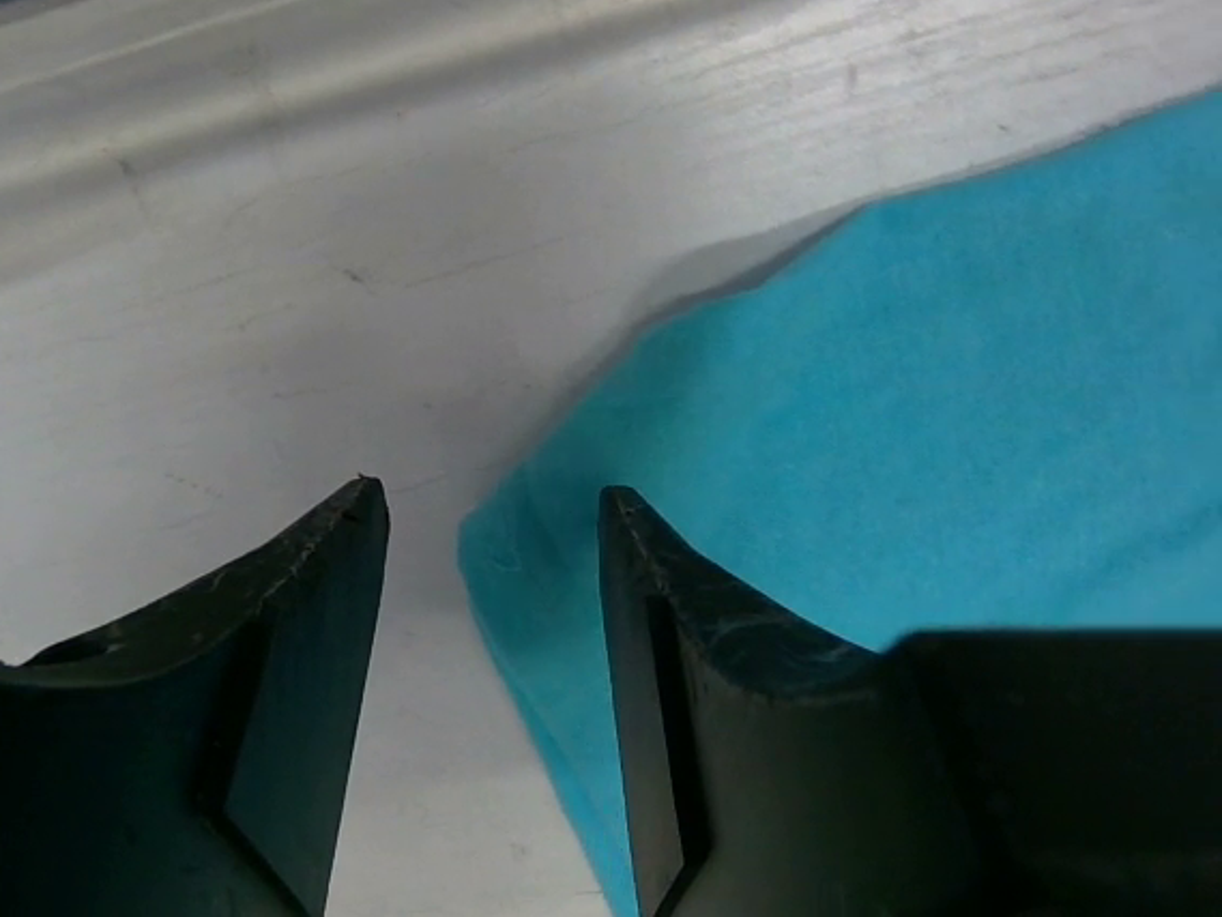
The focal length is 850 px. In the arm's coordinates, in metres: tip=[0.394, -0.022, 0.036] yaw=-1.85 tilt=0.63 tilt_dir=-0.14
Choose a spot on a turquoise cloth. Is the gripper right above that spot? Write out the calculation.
Turquoise cloth: at (956, 421)
Where the gripper would land: (504, 463)
Gap right in the image ≈ 0.086 m
Gap up in the image ≈ 0.012 m
Image right, in the arm's axes = (cos(yaw), sin(yaw)) = (cos(-1.85), sin(-1.85)) = (-0.276, -0.961)
Image up, in the arm's axes = (-sin(yaw), cos(yaw)) = (0.961, -0.276)
Move = gap right × image right + gap up × image up = 0.086 × (-0.276, -0.961) + 0.012 × (0.961, -0.276) = (-0.012, -0.086) m
Target = tip + move = (0.394, -0.022) + (-0.012, -0.086) = (0.382, -0.108) m
Distance to move = √((-0.012)² + (-0.086)²) = 0.087 m
Lined up (within 0.02 m)? 0.087 ≥ 0.02, so no
